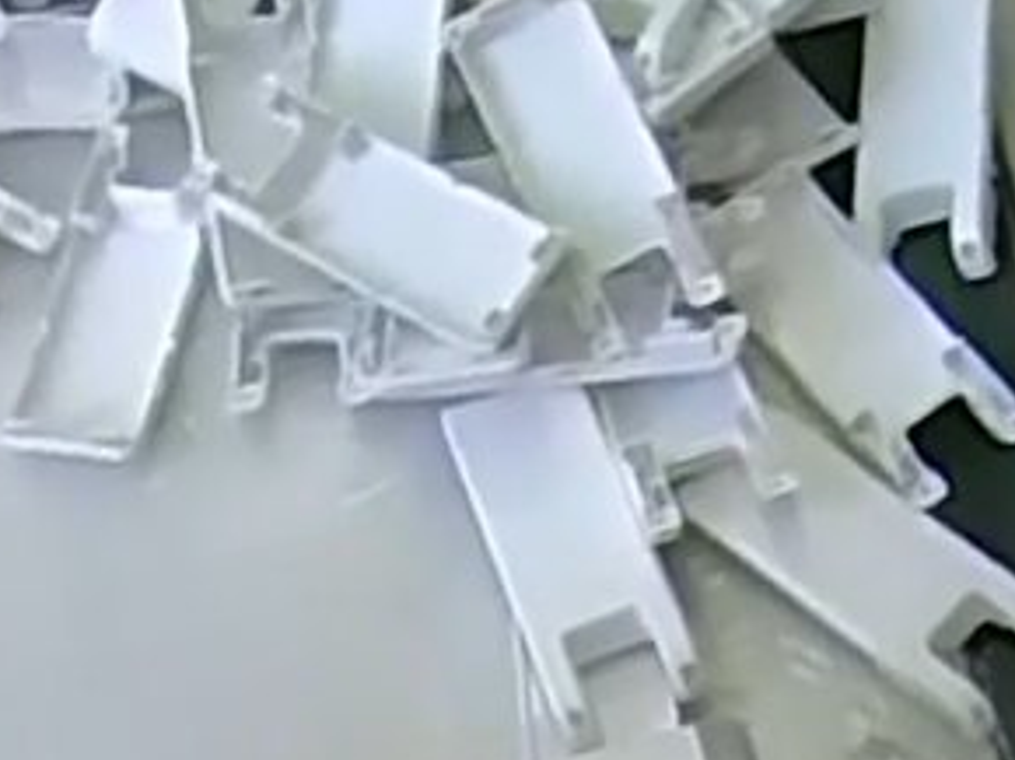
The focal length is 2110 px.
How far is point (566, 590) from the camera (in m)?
0.527
